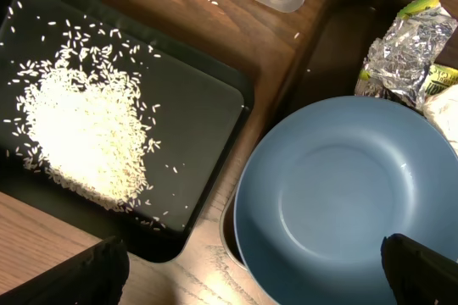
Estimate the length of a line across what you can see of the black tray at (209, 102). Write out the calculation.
Real size ≈ 19.9 cm
Edge pixels: (45, 210), (134, 21)
Apparent size = √((134 − 45)² + (210 − 21)²) = 209 px
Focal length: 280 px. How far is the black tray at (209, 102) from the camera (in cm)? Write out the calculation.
Depth = focal length × real size / apparent size = 280 × 19.9 / 209 = 26.7 cm
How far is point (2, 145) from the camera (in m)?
0.274
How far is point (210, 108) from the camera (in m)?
0.272
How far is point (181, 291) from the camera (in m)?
0.290
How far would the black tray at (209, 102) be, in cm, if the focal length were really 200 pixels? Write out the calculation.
Depth = focal length × real size / apparent size = 200 × 19.9 / 209 = 19.0 cm
